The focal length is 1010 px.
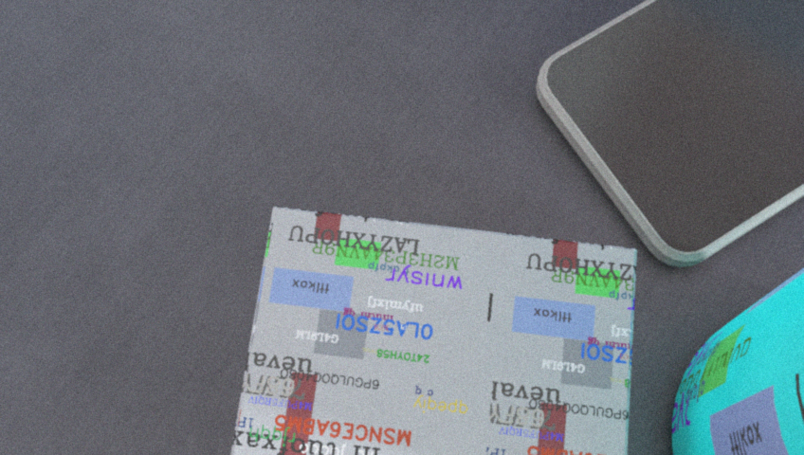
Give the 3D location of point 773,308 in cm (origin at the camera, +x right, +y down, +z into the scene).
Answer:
(7.2, 1.6, 19.6)

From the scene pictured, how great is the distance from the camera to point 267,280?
0.237m

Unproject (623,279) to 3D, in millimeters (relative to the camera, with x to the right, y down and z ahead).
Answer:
(52, 12, 238)

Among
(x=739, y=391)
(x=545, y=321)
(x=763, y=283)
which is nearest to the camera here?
(x=739, y=391)

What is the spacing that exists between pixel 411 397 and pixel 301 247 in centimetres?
4.4

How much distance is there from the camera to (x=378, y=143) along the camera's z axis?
0.909 feet

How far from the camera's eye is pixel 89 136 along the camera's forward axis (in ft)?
0.909

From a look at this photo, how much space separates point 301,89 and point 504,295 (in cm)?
8.8

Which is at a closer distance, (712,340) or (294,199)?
(712,340)

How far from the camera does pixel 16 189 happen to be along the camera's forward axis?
0.272 metres

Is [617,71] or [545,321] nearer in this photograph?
[545,321]

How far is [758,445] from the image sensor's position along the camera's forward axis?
0.190 meters

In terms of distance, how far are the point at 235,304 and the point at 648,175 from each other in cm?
11.3

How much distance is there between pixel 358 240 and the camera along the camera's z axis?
24.0 cm

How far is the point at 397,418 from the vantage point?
0.227 m

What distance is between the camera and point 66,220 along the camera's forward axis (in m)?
0.269

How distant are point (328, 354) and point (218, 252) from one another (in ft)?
0.172

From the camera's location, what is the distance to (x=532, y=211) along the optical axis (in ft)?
0.890

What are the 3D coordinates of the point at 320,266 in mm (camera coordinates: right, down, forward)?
(-19, 9, 238)

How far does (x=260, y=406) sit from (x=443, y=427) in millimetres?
41

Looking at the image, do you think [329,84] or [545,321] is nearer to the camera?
[545,321]

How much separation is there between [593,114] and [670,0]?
1.66 inches

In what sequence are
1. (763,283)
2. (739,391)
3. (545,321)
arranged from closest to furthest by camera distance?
(739,391) → (545,321) → (763,283)
